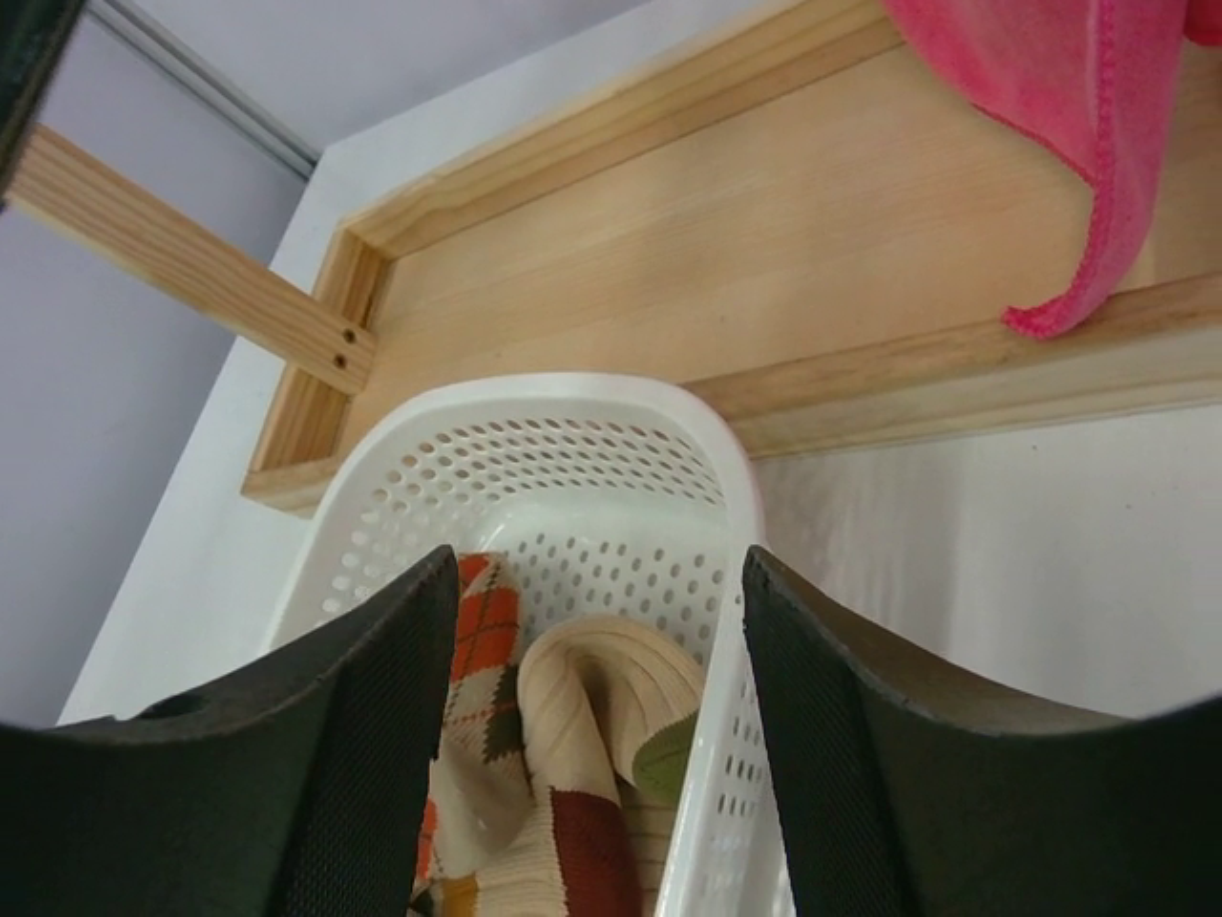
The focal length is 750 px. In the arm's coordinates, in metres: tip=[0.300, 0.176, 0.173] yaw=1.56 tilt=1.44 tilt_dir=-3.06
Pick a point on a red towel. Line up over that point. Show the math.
Red towel: pixel (1072, 71)
Spot straight below the gripper: (863, 713)
Offset right in the image ≈ 0.125 m
Offset up in the image ≈ 0.168 m
Image right, in the arm's axes = (cos(yaw), sin(yaw)) = (cos(1.56), sin(1.56)) = (0.011, 1.000)
Image up, in the arm's axes = (-sin(yaw), cos(yaw)) = (-1.000, 0.011)
Move = offset right × image right + offset up × image up = 0.125 × (0.011, 1.000) + 0.168 × (-1.000, 0.011) = (-0.167, 0.127) m
New position = tip + move = (0.300, 0.176) + (-0.167, 0.127) = (0.133, 0.303) m
Length of the move = √((-0.167)² + 0.127²) = 0.210 m
Lined up before moving (within 0.02 m)? 0.210 ≥ 0.02, so no
